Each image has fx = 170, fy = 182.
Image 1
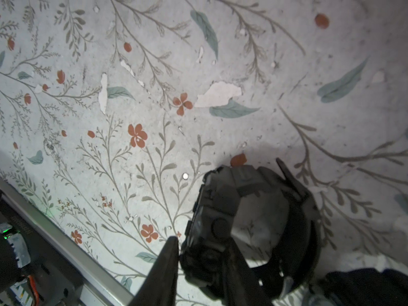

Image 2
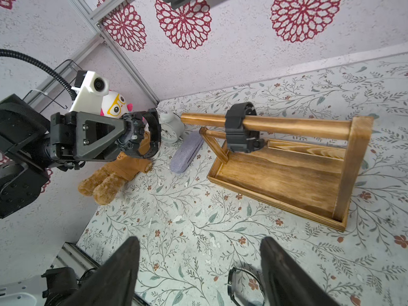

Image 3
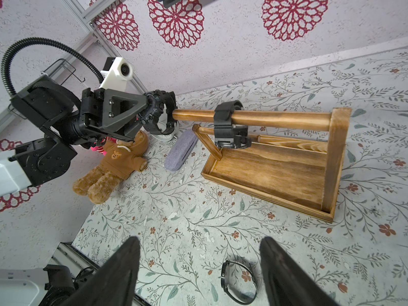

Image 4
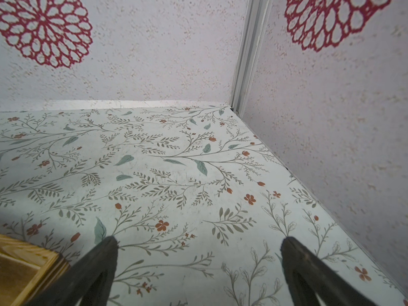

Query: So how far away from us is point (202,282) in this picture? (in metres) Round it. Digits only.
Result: 0.17
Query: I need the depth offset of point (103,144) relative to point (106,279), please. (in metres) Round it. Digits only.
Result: 0.22
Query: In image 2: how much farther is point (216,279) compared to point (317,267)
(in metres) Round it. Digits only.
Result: 0.06
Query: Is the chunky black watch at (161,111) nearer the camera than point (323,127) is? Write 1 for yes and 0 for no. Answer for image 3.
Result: 0
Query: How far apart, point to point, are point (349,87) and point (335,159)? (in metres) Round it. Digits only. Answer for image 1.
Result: 0.04
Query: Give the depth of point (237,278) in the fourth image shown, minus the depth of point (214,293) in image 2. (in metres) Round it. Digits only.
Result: -0.18
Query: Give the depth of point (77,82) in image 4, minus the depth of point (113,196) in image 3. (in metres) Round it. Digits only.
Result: -0.25
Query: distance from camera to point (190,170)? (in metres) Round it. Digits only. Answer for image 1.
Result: 0.12
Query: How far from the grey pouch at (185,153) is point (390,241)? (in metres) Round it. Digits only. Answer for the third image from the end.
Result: 0.47
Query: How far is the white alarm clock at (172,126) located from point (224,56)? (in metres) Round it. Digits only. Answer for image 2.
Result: 0.32
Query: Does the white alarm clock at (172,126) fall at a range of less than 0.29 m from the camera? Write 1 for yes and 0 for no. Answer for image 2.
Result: 0
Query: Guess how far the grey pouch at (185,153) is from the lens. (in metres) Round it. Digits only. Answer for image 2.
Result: 0.56
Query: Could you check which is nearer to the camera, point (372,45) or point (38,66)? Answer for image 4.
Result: point (372,45)
